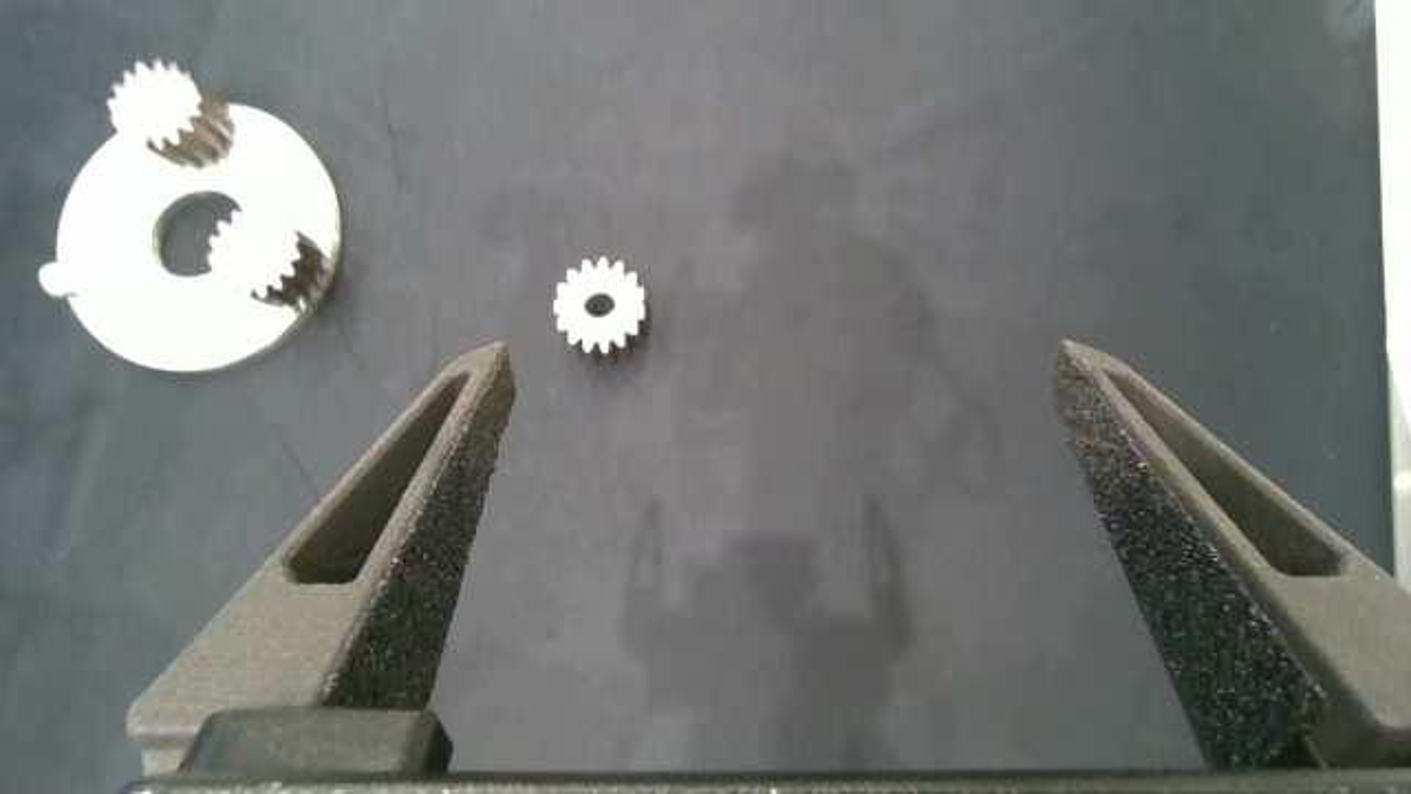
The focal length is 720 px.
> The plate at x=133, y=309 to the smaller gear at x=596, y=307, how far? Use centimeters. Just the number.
23.4
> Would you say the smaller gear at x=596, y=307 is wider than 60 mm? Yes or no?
No.
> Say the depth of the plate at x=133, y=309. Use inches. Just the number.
13.9
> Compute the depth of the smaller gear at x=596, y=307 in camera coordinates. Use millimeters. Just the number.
335
